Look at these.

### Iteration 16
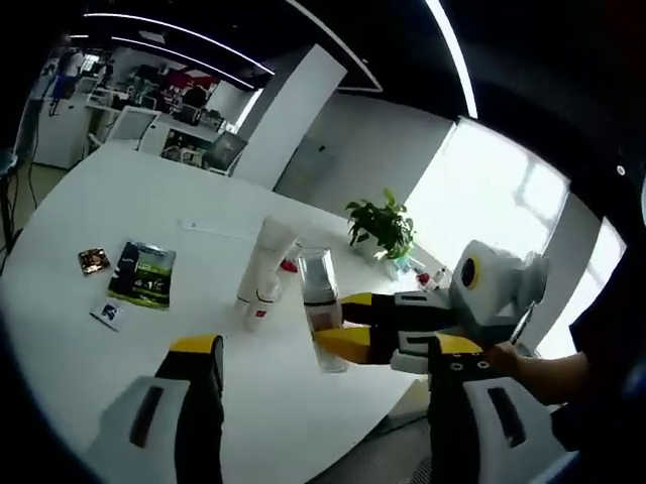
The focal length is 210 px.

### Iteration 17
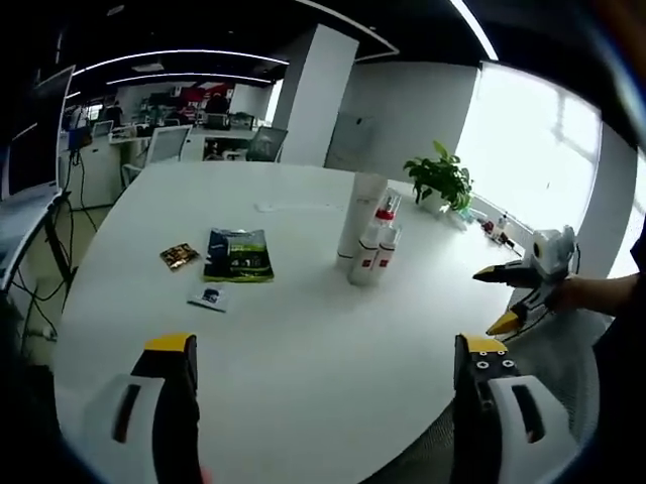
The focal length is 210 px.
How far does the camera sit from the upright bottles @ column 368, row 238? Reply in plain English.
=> The upright bottles @ column 368, row 238 sits about 34 cm away.
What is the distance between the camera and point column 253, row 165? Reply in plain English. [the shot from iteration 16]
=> It's 273 cm away.
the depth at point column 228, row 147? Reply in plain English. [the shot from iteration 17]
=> The depth is 227 cm.
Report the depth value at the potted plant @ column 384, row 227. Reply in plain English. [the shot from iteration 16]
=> The potted plant @ column 384, row 227 sits about 103 cm away.
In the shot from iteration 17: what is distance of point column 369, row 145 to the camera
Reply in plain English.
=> 312 cm or so.
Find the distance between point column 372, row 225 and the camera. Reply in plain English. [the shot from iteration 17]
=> The camera is 34 cm from point column 372, row 225.
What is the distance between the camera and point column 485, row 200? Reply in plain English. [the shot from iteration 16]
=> The camera is 188 cm from point column 485, row 200.
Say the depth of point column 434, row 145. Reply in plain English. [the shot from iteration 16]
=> Somewhere near 232 cm.
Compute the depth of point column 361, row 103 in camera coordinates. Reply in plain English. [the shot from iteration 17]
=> I'd say 309 cm.
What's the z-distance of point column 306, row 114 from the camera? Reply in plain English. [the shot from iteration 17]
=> 253 cm from the camera.
